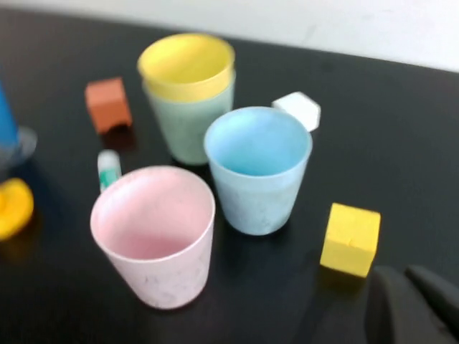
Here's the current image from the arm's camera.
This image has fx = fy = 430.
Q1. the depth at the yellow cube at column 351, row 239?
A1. The range from the camera to the yellow cube at column 351, row 239 is 31.4 centimeters.

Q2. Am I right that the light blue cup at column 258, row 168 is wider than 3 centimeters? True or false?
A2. true

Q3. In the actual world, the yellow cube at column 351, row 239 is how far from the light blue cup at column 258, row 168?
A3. distance from the yellow cube at column 351, row 239 to the light blue cup at column 258, row 168 is roughly 10.8 centimeters

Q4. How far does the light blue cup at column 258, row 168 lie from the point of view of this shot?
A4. Relative to the camera, the light blue cup at column 258, row 168 sits at a depth of 38.6 centimeters.

